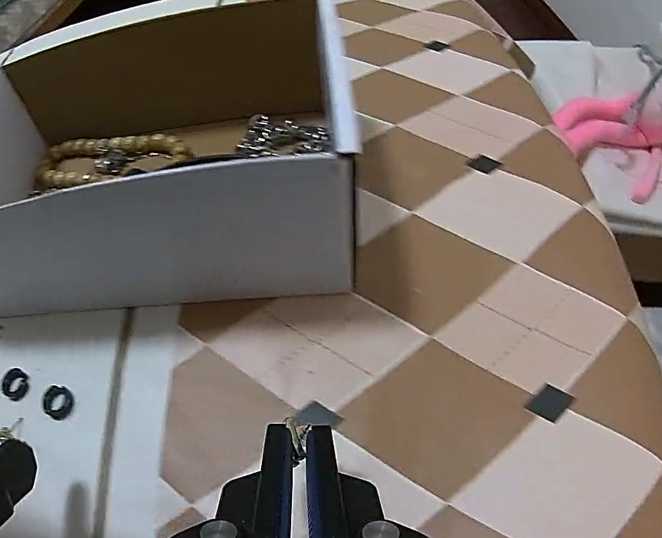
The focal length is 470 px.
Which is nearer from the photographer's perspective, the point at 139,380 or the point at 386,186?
the point at 139,380

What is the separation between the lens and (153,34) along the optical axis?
0.198m

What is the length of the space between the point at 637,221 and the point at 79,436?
2.054ft

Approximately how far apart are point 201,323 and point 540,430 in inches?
5.16

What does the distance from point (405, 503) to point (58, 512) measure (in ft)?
0.408

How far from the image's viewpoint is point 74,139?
0.790 feet

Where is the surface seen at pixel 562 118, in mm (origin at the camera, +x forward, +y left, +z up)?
(593, -330, 220)

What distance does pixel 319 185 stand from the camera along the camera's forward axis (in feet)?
0.434

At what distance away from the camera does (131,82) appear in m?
0.218

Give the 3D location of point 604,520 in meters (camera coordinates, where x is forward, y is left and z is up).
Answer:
(0.119, -0.091, -0.078)

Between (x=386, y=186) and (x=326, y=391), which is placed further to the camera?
(x=386, y=186)

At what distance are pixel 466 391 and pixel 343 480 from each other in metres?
0.076

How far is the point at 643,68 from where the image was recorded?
0.670 metres

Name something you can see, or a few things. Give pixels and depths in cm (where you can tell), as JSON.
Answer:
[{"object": "white cardboard box", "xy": [147, 256], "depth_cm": 15.4}, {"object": "silver chain", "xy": [282, 136]}, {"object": "small gold earring", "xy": [296, 431]}, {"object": "wooden bead bracelet", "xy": [114, 156]}]

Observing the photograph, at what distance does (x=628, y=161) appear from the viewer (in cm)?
59.8

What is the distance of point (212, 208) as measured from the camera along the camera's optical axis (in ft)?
0.450

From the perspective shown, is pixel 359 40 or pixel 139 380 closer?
pixel 139 380

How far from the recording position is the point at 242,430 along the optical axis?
0.501 ft
